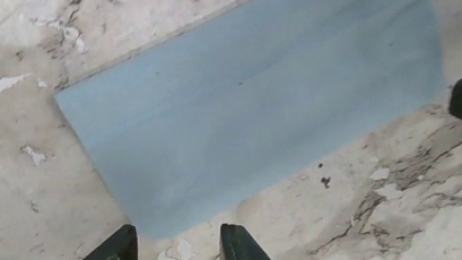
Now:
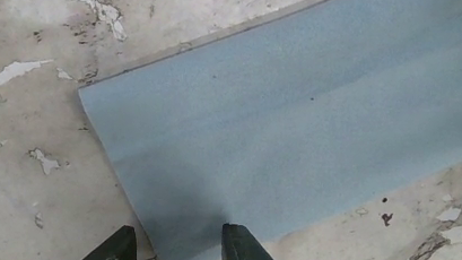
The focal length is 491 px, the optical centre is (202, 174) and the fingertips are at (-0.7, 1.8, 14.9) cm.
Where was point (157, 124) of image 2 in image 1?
[119, 116]
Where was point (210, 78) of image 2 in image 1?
[156, 75]
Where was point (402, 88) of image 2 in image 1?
[315, 69]
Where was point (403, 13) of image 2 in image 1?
[302, 9]
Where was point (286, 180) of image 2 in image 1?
[232, 154]
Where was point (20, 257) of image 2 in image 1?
[22, 239]
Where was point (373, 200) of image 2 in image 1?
[310, 166]
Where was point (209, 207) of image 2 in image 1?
[172, 183]
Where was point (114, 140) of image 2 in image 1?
[87, 132]
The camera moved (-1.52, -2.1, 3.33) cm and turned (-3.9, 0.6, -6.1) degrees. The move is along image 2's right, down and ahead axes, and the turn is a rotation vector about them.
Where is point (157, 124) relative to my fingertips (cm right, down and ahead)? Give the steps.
Same point in image 1: (119, 116)
Lens distortion: small
Corrected for the turn = (119, 116) rotated by (3.9, -0.6, 6.1) degrees = (121, 73)
Parallax in y = 73 - 124 = -51 px
Pixels from centre = 73 - 174 = -101 px
Depth = (focal length * move down - pixels from centre * move ahead) / parallax = (491 * (-2.1) - (-101) * 3.33) / (-51) = (-1031.1 - (-336.33)) / (-51) = -694.77 / (-51) = 13.6 cm
Right of the camera = (x - centre x) * depth / focal length = (157 - 202) * 13.6 / 491 = -1.2 cm
Down from the camera = (y - centre y) * depth / focal length = (124 - 174) * 13.6 / 491 = -1.4 cm
From the fingertips = (right, down, depth) - fingertips = (-1.2, -1.4, 13.6) - (-0.7, 1.8, 14.9) = (-0.5, -3.2, -1.3) cm
If I closed now, would that point be between the fingertips? no
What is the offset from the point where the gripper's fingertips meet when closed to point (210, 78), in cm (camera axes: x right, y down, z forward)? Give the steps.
Same point in image 1: (156, 75)
Lens distortion: small
Corrected for the turn = (156, 75) rotated by (3.9, -0.6, 6.1) degrees = (163, 35)
Parallax in x = 163 - 210 = -47 px
Pixels from centre = 163 - 202 = -39 px
Depth = (focal length * move right - pixels from centre * move ahead) / parallax = (491 * (-1.52) - (-39) * 3.33) / (-47) = (-746.32 - (-129.87)) / (-47) = -616.45 / (-47) = 13.1 cm
Right of the camera = (x - centre x) * depth / focal length = (210 - 202) * 13.1 / 491 = 0.2 cm
Down from the camera = (y - centre y) * depth / focal length = (78 - 174) * 13.1 / 491 = -2.6 cm
From the fingertips = (right, down, depth) - fingertips = (0.2, -2.6, 13.1) - (-0.7, 1.8, 14.9) = (0.9, -4.4, -1.8) cm
If I closed now, would that point be between the fingertips? no
